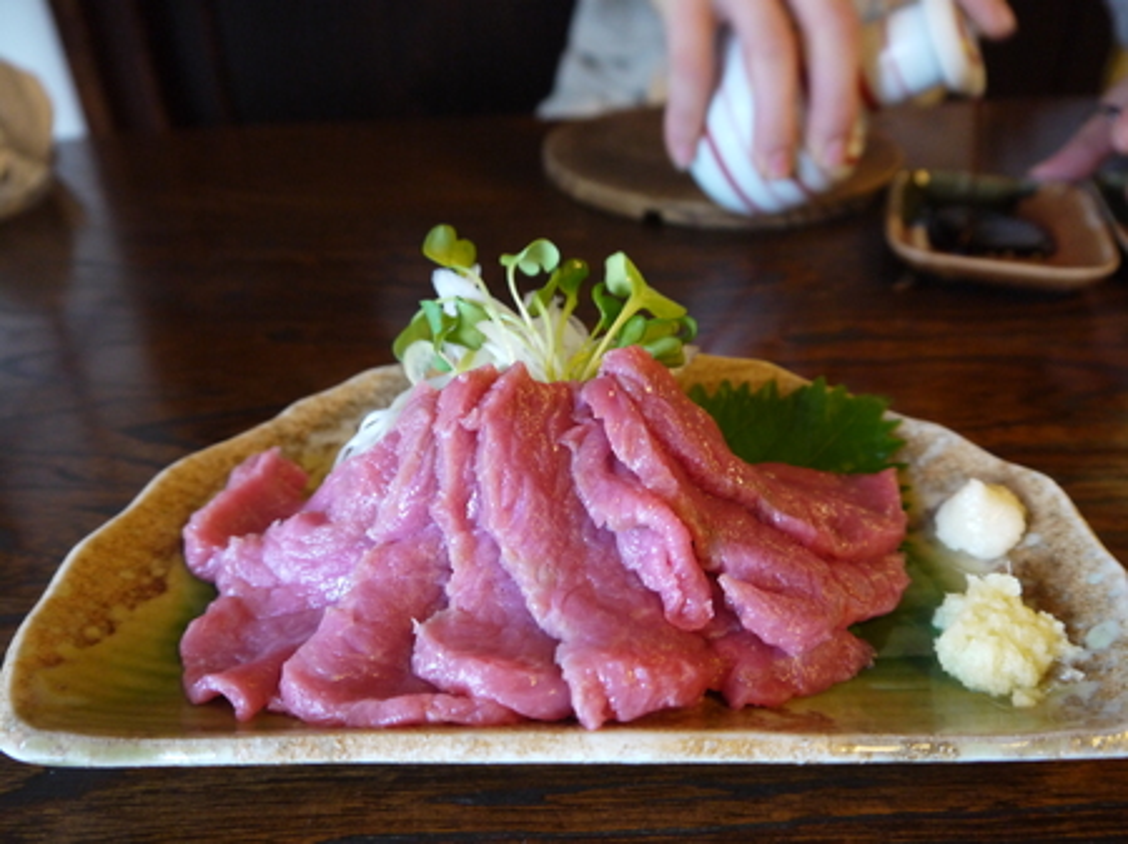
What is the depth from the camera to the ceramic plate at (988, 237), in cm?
38.8
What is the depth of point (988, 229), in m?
0.378
